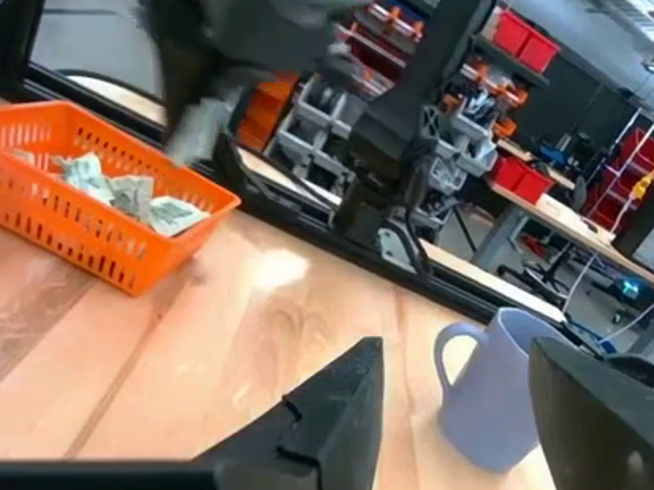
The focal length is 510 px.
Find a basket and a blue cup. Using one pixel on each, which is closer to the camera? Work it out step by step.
Basket: pixel (10, 189), depth ≈ 30.5 cm
Blue cup: pixel (485, 417), depth ≈ 36.3 cm
Depths: 30.5 < 36.3
Closer: basket
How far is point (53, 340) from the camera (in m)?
0.275
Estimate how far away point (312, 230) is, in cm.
54.0
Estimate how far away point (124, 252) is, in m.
0.317
